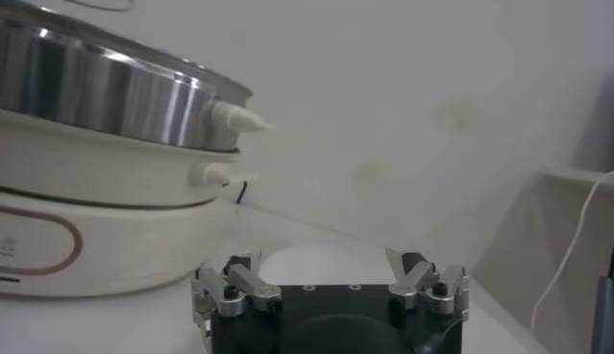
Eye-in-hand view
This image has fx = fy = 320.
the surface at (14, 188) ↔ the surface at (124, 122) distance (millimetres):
89
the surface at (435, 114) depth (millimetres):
667
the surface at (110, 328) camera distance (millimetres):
254
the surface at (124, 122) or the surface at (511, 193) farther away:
surface at (511, 193)
